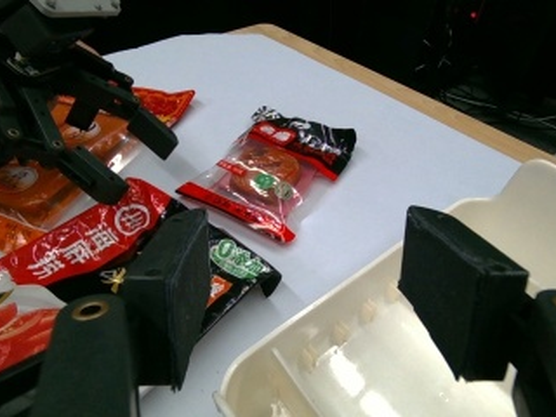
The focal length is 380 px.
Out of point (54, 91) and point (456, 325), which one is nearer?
point (456, 325)

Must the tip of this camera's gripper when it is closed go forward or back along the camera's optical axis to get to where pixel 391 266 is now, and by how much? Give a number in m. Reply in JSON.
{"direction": "forward", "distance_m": 0.121}

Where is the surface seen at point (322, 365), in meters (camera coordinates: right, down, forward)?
(0.026, 0.094, 0.225)

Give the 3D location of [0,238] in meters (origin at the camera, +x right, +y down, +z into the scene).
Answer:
(-0.212, 0.023, 0.286)

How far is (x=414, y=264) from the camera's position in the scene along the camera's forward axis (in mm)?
93

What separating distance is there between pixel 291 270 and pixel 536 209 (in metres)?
0.165

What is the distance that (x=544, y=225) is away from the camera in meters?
0.237

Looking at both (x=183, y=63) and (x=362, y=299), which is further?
(x=183, y=63)

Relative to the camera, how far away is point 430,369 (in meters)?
0.226

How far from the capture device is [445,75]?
1.824 meters

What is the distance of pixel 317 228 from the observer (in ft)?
1.016

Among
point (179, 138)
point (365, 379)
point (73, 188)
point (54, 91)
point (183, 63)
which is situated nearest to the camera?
point (365, 379)

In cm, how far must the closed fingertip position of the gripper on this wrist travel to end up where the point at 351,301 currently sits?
12.4

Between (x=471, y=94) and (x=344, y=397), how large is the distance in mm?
1997

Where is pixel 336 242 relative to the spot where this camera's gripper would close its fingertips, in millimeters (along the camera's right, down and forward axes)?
(38, 20, 188)

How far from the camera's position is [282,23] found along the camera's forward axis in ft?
4.970

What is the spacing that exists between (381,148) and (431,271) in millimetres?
324

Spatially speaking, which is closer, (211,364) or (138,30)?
(211,364)

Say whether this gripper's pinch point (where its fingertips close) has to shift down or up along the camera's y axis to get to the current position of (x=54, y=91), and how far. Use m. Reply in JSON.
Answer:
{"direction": "up", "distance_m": 0.090}

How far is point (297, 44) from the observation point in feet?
2.026

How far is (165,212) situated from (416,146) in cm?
26.3

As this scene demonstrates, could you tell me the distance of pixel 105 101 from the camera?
28.1cm

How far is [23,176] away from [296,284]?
9.63 inches

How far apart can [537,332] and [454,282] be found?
16 mm

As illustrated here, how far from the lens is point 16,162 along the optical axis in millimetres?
324

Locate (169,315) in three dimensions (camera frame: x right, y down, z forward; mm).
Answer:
(-20, 20, 69)

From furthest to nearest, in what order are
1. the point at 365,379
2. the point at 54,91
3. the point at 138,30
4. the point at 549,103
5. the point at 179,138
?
the point at 549,103, the point at 138,30, the point at 179,138, the point at 54,91, the point at 365,379
